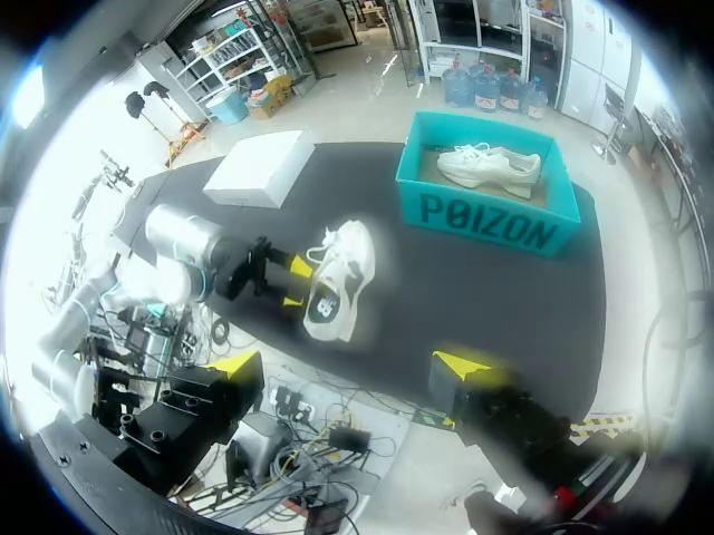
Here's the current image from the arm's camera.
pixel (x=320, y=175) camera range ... 28.4in.
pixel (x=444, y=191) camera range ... 16.0in.
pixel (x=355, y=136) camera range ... 75.2in.
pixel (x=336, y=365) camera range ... 19.4in.
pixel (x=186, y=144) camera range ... 143.5in.
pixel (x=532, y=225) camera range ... 14.4in.
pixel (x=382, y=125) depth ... 74.1in.
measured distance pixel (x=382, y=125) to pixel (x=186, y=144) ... 174.3in.
